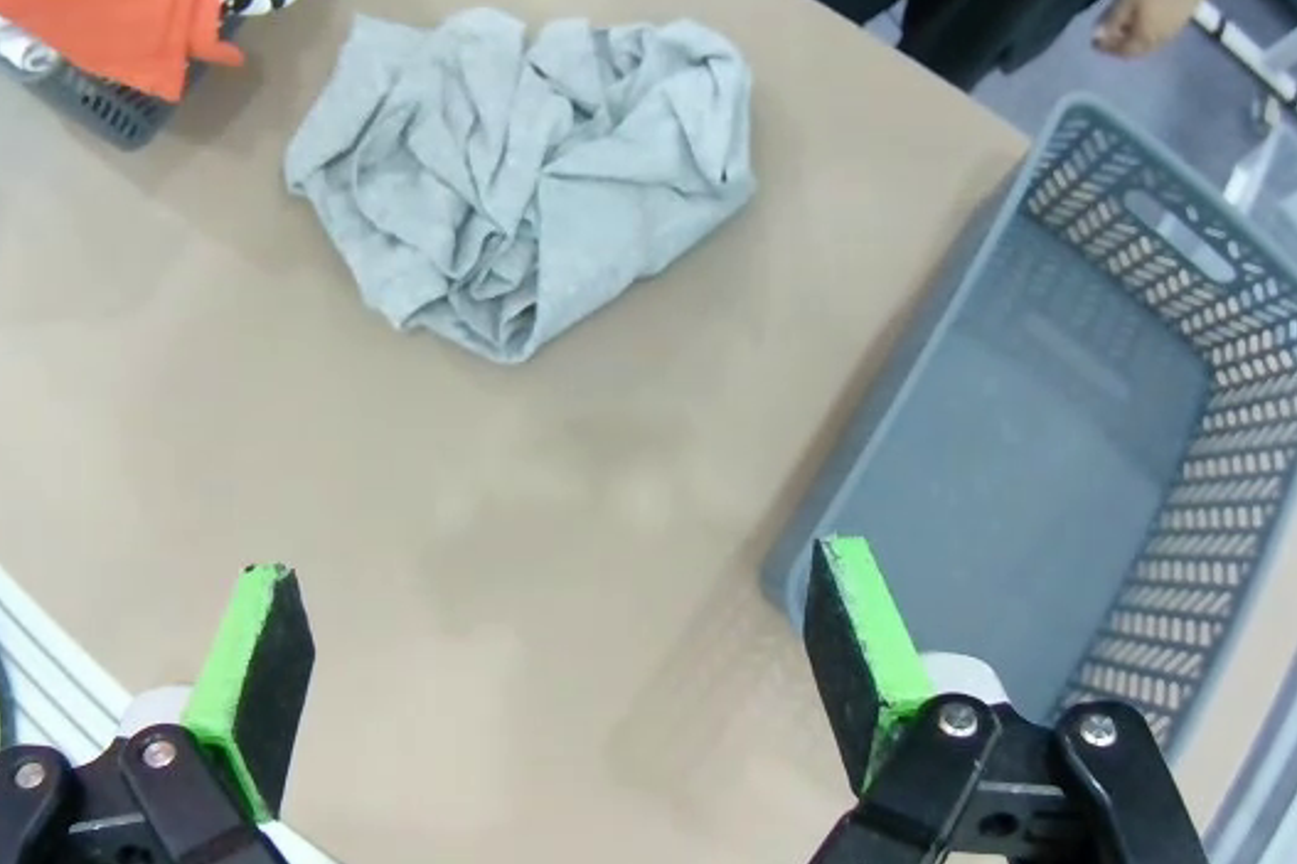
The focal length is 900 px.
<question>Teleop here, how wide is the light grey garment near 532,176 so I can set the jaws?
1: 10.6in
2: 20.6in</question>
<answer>1</answer>
